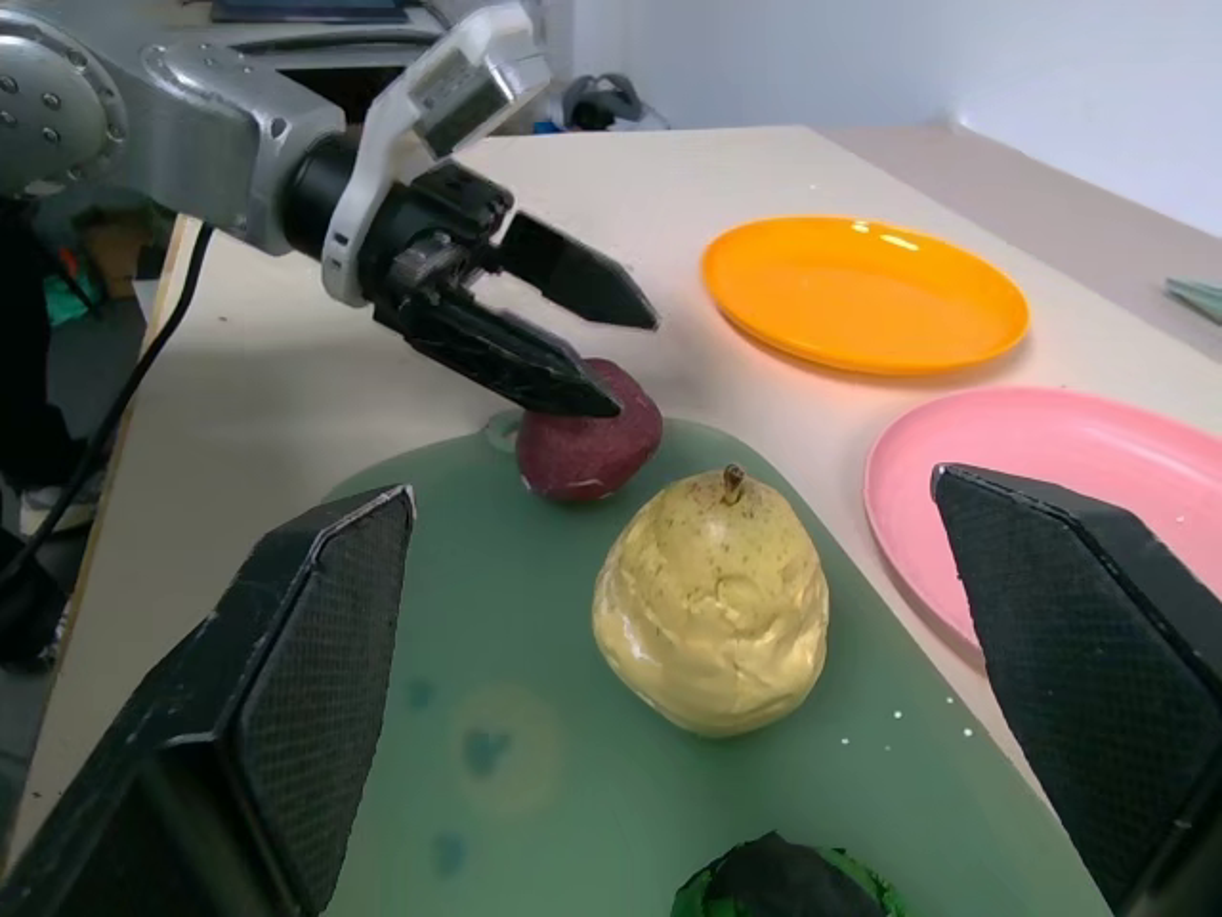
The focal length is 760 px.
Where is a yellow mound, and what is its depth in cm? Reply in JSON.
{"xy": [711, 600], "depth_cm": 19.9}
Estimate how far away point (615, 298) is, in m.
0.333
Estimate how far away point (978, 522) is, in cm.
8.9
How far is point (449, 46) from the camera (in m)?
0.225
